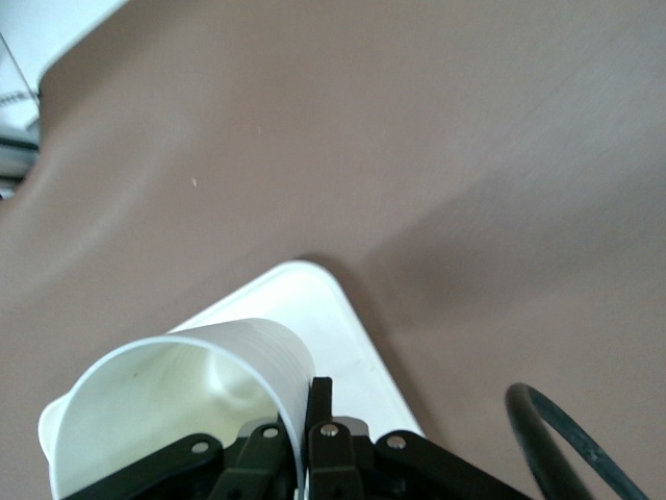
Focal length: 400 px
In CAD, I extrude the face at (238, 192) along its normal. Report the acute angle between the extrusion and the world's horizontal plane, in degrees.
about 90°

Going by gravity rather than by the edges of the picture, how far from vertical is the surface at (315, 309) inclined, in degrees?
about 87°

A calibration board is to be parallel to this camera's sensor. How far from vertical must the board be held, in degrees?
about 74°

